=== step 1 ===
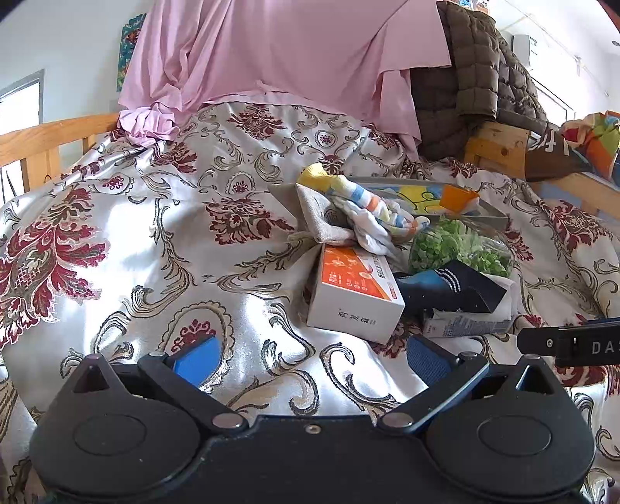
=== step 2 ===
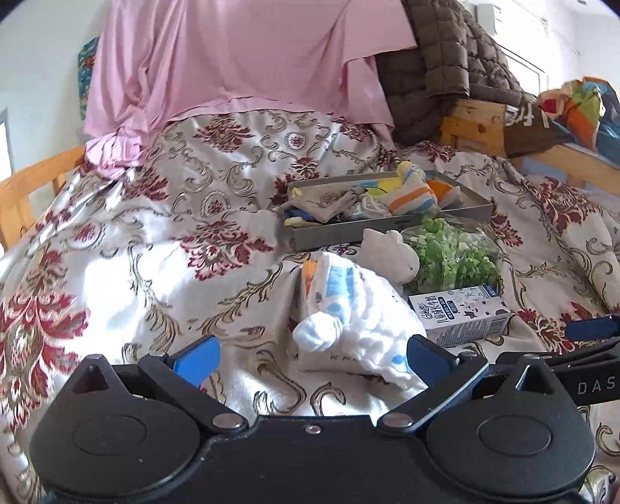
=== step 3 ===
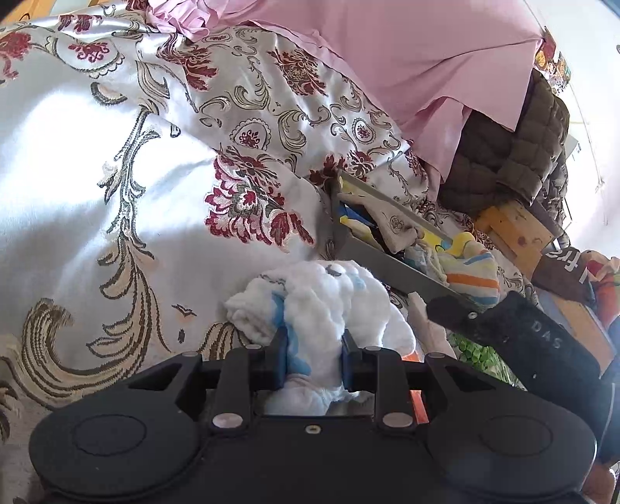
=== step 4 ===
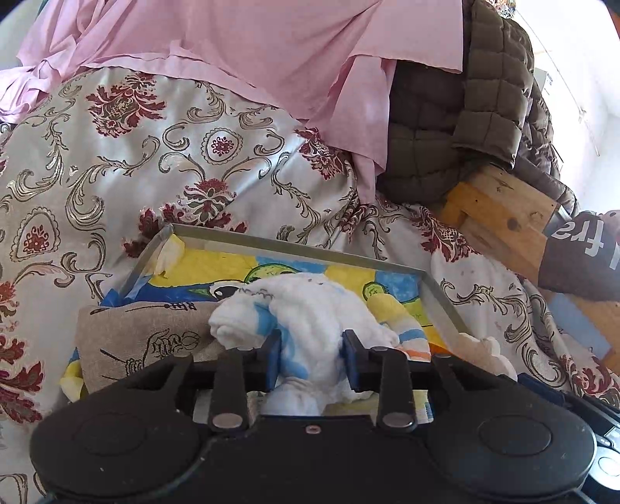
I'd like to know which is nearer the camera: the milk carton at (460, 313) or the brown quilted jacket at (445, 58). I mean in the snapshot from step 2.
the milk carton
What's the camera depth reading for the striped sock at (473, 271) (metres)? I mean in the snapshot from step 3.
approx. 0.342 m
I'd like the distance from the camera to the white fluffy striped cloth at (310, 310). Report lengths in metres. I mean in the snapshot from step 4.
approx. 0.136 m
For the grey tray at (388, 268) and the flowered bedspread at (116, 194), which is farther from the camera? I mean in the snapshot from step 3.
the grey tray
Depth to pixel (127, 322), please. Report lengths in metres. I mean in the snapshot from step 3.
approx. 0.112 m
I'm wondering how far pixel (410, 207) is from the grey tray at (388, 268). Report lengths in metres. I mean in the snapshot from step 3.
approx. 0.382 m
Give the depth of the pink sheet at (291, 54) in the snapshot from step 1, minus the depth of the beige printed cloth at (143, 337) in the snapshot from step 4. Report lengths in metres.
0.767 m
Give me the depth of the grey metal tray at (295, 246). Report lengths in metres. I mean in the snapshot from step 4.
approx. 0.365 m
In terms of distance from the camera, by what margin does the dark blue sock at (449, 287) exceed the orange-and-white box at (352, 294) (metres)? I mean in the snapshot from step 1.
approx. 0.037 m
